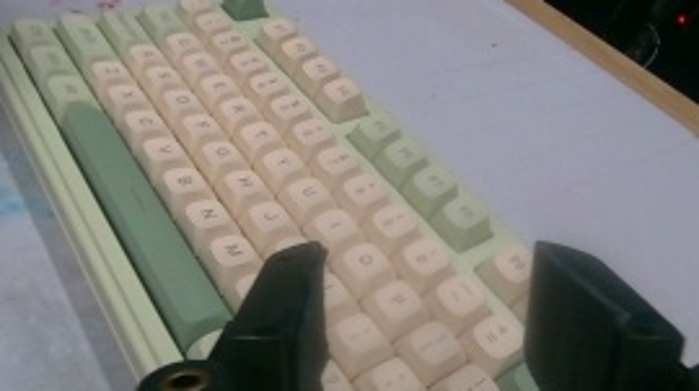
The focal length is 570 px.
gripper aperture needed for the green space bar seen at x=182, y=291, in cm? Close to 2 centimetres.
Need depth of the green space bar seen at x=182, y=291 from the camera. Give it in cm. Estimated at 17 centimetres.
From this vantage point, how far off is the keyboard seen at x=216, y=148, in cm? About 22 centimetres from the camera.
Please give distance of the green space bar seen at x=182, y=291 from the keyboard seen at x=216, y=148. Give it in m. Best guess: 0.07 metres.
